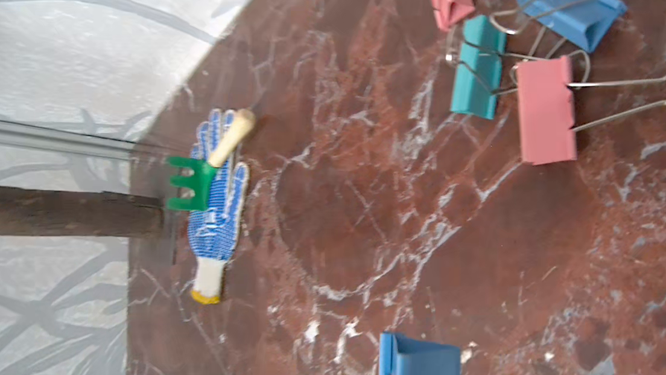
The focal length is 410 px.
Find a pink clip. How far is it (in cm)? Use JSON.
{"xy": [544, 77], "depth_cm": 21.1}
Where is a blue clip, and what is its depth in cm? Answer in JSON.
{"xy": [560, 2], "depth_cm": 21.0}
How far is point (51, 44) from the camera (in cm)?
57.0
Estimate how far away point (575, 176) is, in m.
0.214
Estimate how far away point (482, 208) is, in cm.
24.9
